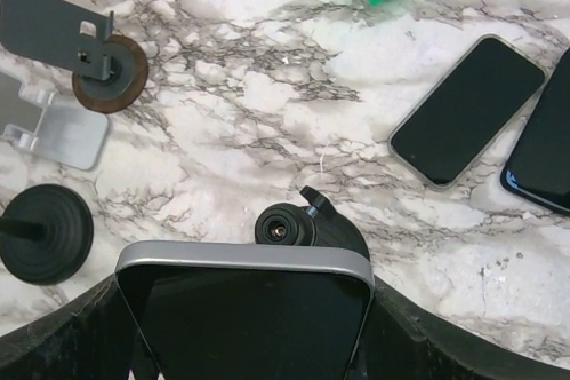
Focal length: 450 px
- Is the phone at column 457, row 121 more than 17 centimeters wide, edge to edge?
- No.
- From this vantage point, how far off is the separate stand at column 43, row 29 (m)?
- About 0.413 meters.
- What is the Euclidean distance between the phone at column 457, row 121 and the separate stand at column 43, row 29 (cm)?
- About 39.6 centimeters.
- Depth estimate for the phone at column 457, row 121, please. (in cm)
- About 41.7 centimeters.
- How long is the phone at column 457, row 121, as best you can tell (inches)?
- About 5.9 inches.
